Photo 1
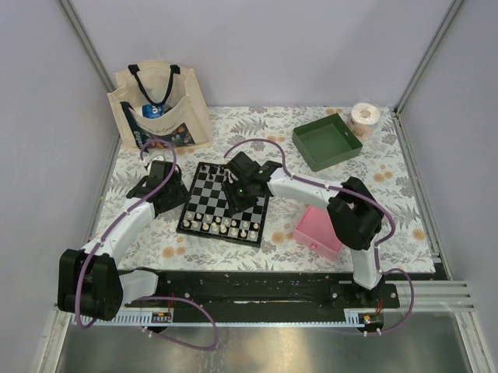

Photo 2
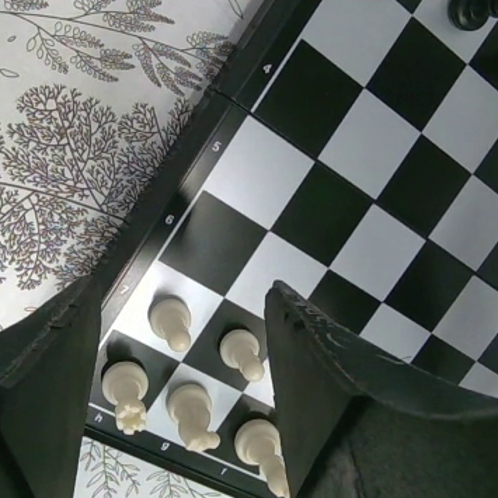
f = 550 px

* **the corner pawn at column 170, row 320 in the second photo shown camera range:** 20 cm
